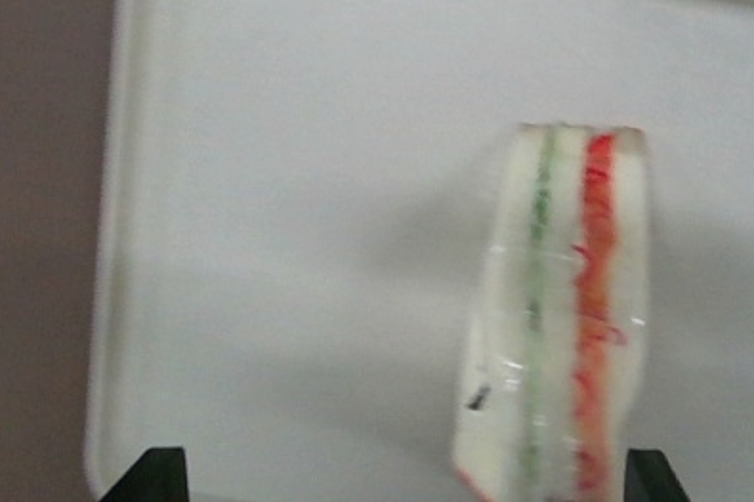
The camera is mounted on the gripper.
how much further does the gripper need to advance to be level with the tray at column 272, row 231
about 5.5 in

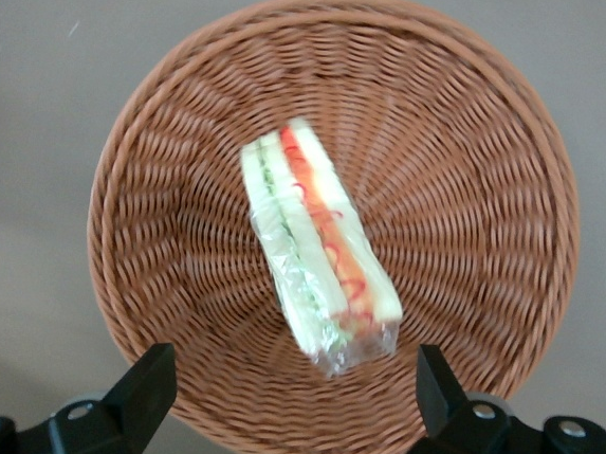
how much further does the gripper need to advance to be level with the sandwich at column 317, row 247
about 1.4 in

